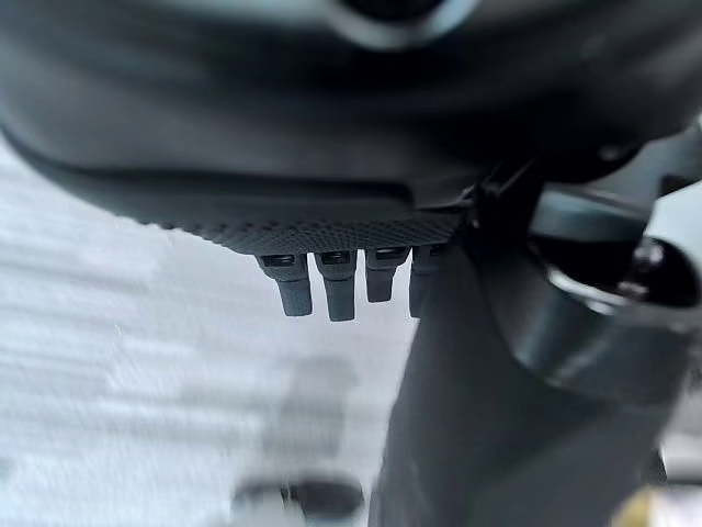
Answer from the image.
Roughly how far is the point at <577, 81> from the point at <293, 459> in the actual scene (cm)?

Approximately 58.2 centimeters

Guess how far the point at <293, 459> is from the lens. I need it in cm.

Approximately 51.8 centimeters

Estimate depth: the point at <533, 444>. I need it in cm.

Approximately 6.8 centimeters

